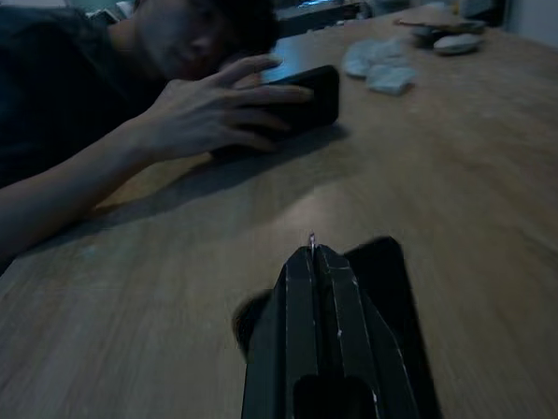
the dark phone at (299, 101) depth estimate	15 inches
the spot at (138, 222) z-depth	14 inches
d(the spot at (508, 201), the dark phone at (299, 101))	9 inches
